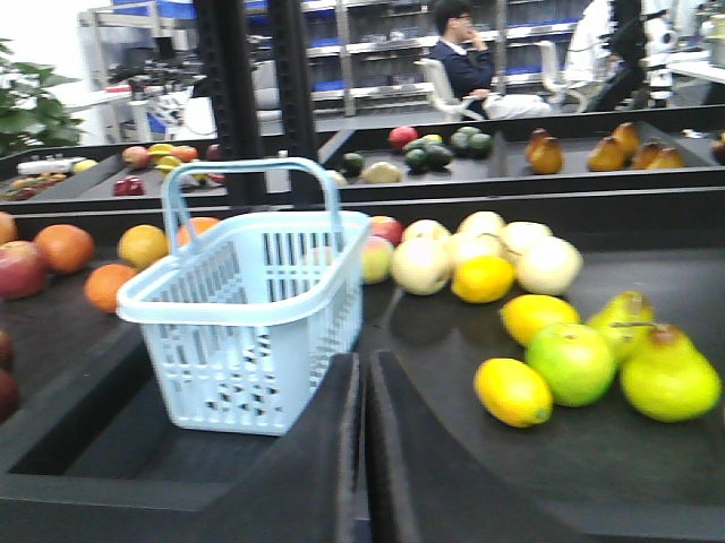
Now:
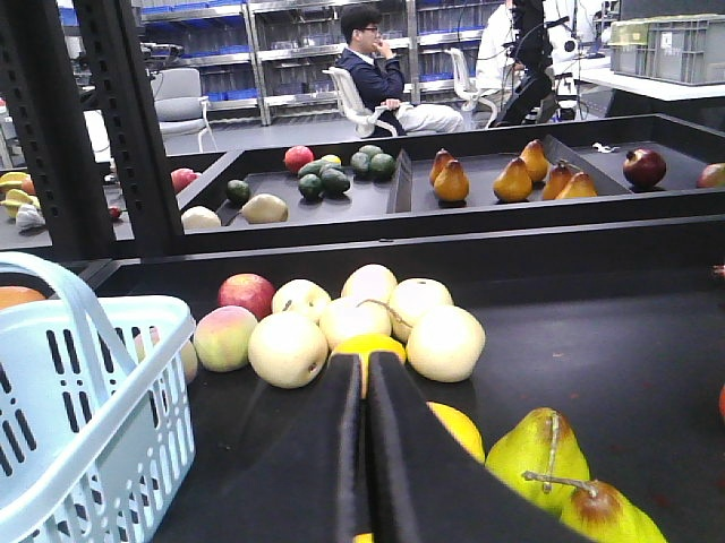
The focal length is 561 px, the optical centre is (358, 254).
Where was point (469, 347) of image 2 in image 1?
[568, 268]
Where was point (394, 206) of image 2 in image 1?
[496, 174]
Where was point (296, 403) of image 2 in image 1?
[428, 304]
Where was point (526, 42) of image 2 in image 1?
[623, 34]
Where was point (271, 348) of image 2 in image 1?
[410, 262]
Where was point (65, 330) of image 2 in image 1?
[276, 233]
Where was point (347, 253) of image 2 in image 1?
[460, 205]
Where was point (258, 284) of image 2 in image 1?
[392, 223]
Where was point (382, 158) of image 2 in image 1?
[480, 138]
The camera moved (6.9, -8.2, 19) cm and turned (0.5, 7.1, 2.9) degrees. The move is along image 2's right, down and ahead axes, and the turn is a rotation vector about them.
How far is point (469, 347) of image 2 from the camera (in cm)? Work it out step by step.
Same point in image 1: (568, 268)
Lens distortion: small
Corrected for the turn = (568, 268) rotated by (-0.5, -7.1, -2.9) degrees = (492, 264)
Disparity in y = 264 - 347 = -83 px
Pixels from centre = 264 - 254 = 10 px
Depth = (focal length * move down - pixels from centre * move ahead) / disparity = (561 * (-8.2) - 10 * 19) / (-83) = (-4600.2 - 190) / (-83) = -4790.2 / (-83) = 57.7 cm
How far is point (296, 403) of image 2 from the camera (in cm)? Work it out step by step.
Same point in image 1: (428, 304)
Lens distortion: small
Corrected for the turn = (428, 304) rotated by (-0.5, -7.1, -2.9) degrees = (361, 307)
Disparity in y = 307 - 403 = -96 px
Pixels from centre = 307 - 254 = 53 px
Depth = (focal length * move down - pixels from centre * move ahead) / disparity = (561 * (-8.2) - 53 * 19) / (-96) = (-4600.2 - 1007) / (-96) = -5607.2 / (-96) = 58.4 cm
